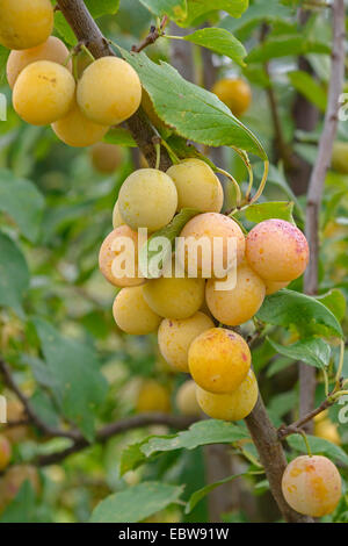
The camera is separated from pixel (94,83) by 0.39 meters.
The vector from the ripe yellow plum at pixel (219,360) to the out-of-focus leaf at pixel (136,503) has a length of 0.20 meters.
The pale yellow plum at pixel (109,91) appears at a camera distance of 0.39 meters.
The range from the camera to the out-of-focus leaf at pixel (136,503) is 0.57 meters.
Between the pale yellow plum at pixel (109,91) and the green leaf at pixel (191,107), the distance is 0.04 meters.
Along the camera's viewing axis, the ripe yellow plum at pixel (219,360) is 0.40 meters out.
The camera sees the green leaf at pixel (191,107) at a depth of 0.41 meters.
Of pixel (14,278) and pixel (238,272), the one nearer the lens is pixel (238,272).
